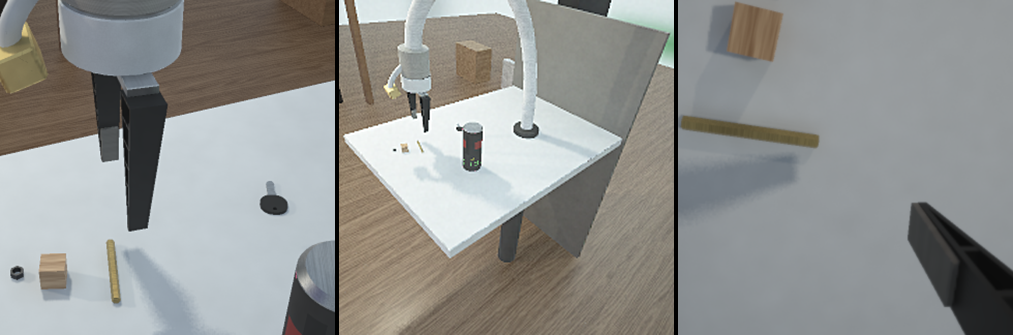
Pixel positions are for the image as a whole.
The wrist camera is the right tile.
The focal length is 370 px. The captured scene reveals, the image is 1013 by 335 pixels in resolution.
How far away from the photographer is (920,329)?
23.5 cm

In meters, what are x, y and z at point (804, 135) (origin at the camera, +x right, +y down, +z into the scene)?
(-0.020, -0.015, 0.174)

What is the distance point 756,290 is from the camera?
207mm

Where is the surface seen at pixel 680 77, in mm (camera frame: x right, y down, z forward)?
(-76, -42, 158)

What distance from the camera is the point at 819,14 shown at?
159 mm

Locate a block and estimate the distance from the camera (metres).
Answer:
(755,31), 0.140 metres

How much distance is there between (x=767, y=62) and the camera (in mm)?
163

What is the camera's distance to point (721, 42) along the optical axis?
15.6 cm

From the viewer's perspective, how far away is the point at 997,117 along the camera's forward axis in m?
0.19

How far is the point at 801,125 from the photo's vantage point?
17.6 cm

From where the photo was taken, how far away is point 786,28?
0.521ft
